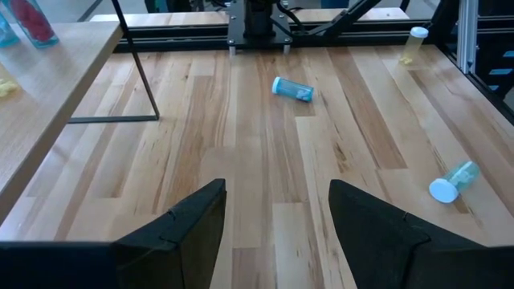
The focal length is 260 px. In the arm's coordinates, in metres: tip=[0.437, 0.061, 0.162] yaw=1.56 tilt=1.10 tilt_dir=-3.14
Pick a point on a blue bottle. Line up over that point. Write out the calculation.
Blue bottle: pixel (445, 188)
Spot straight below the gripper: below the image
Offset right in the image ≈ 0.191 m
Offset up in the image ≈ 0.100 m
Image right, in the arm's axes = (cos(yaw), sin(yaw)) = (cos(1.56), sin(1.56)) = (0.011, 1.000)
Image up, in the arm's axes = (-sin(yaw), cos(yaw)) = (-1.000, 0.011)
Move = offset right * image right + offset up * image up = 0.191 * (0.011, 1.000) + 0.100 * (-1.000, 0.011) = (-0.098, 0.192) m
Goal = tip + move = (0.437, 0.061) + (-0.098, 0.192) = (0.339, 0.253) m
Length of the move = sqrt((-0.098)^2 + 0.192^2) = 0.216 m
Lined up before the move (within 0.02 m)? 0.216 >= 0.02, so no
